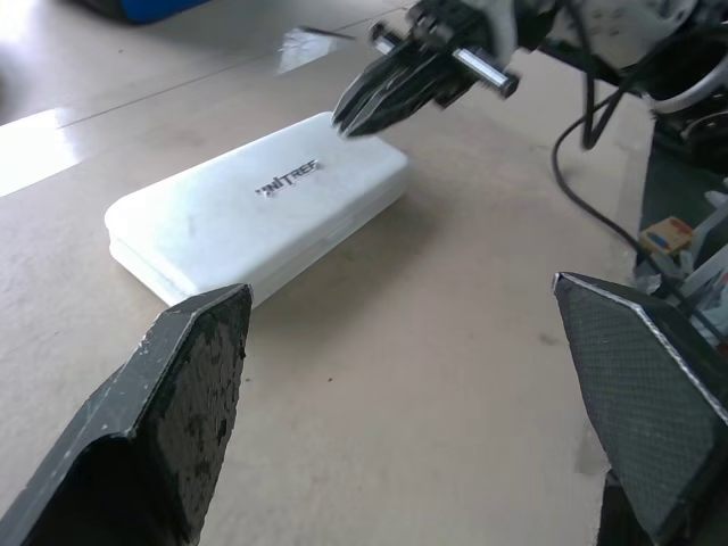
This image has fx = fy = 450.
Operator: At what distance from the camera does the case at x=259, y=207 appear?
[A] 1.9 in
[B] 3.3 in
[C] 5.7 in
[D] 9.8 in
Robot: D
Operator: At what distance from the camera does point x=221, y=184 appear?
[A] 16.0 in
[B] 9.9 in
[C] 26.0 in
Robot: B
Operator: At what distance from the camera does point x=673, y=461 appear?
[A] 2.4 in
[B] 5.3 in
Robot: A
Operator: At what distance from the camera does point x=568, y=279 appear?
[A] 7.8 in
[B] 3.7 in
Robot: B
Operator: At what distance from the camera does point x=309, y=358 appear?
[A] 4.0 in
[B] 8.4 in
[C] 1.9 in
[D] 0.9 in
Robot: B
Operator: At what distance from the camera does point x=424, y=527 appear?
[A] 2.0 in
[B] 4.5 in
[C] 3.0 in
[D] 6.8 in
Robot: D
